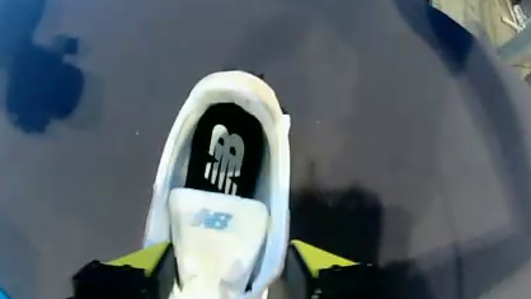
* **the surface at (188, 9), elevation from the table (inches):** 0.0
